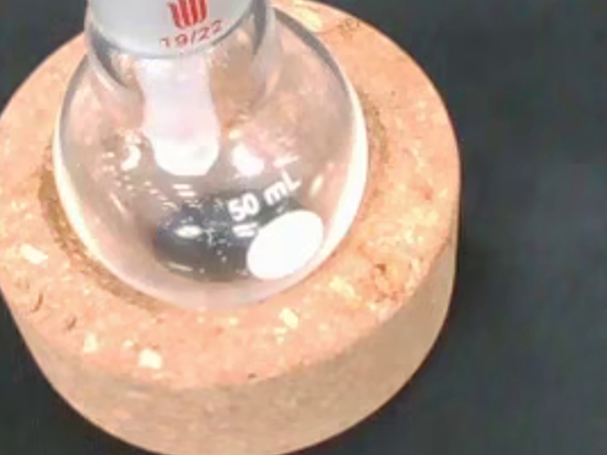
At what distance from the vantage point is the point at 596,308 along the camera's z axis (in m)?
0.240

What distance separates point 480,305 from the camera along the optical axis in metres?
0.242

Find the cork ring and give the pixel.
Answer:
(235, 374)

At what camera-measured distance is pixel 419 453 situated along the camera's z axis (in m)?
0.227

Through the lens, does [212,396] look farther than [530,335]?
No

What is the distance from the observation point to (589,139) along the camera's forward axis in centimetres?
26.1

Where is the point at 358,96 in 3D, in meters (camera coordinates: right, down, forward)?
(0.009, -0.021, 0.220)

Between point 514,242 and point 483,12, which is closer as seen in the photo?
point 514,242

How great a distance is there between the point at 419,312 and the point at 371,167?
0.080ft

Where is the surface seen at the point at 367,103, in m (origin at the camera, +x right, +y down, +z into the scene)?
(0.010, -0.020, 0.229)

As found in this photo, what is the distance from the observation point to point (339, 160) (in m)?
0.214

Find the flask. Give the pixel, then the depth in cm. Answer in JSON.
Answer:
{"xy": [212, 171], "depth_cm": 20.4}

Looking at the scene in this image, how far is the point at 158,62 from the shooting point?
0.630 ft

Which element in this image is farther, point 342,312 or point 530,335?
point 530,335

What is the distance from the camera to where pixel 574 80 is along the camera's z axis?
26.9 centimetres

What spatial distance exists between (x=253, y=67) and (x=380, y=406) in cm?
6.4

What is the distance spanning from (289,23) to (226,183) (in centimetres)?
2.8

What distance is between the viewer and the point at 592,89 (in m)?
0.267

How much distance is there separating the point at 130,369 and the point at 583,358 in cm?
7.9
